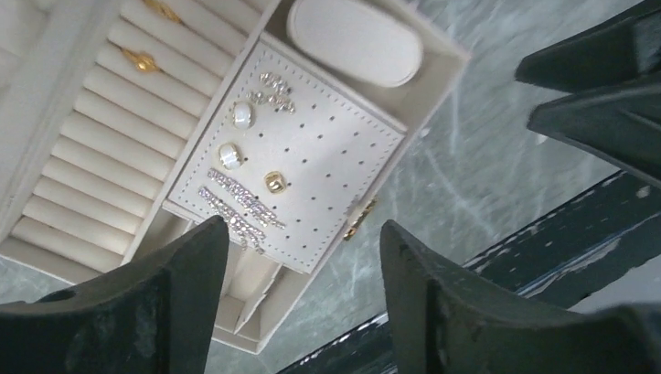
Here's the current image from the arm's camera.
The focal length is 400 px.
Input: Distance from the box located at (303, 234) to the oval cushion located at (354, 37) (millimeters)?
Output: 114 millimeters
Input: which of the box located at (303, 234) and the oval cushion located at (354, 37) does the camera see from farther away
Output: the box
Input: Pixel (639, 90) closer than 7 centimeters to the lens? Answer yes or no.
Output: no
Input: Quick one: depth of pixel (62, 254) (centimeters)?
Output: 22.1 centimeters
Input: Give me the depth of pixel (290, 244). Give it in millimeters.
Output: 237 millimeters
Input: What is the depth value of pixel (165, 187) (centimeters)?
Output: 21.4 centimeters
